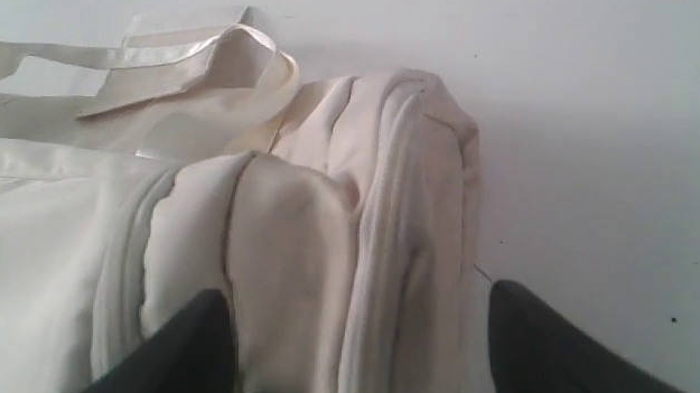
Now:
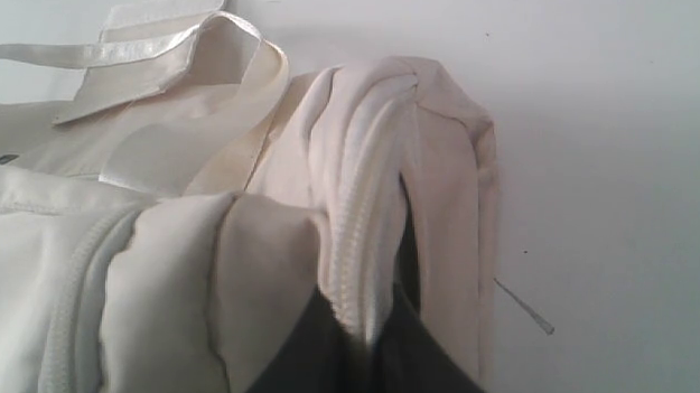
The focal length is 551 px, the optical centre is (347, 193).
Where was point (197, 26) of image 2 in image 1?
[217, 36]
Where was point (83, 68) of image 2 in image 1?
[106, 69]
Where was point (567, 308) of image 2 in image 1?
[536, 290]
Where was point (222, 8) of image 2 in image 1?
[240, 22]
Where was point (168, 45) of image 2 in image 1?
[188, 52]
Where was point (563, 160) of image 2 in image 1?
[538, 166]
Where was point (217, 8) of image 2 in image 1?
[236, 22]
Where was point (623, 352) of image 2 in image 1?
[582, 327]
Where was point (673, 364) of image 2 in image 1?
[624, 337]
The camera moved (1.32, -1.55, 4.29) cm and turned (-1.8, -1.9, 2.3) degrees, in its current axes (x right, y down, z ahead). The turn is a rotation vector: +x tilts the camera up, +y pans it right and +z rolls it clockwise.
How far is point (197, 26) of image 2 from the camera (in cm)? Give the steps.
In image 1: (217, 36)
Lens distortion: small
Corrected for the turn = (217, 36) rotated by (1.8, 1.9, -2.3) degrees = (228, 23)
Parallax in x = 228 − 197 = 31 px
Pixels from centre = 228 − 347 = -119 px
Depth = (focal length × move right − pixels from centre × move ahead) / parallax = (551 × 1.32 − (-119) × 4.29) / 31 = (727.32 − (-510.51)) / 31 = 1237.83 / 31 = 39.9 cm
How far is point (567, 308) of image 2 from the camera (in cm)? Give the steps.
In image 1: (536, 290)
Lens distortion: small
Corrected for the turn = (536, 290) rotated by (1.8, 1.9, -2.3) degrees = (559, 265)
Parallax in y = 265 − 308 = -43 px
Pixels from centre = 265 − 193 = 72 px
Depth = (focal length × move down − pixels from centre × move ahead) / parallax = (551 × (-1.55) − 72 × 4.29) / (-43) = (-854.05 − 308.88) / (-43) = -1162.93 / (-43) = 27.0 cm
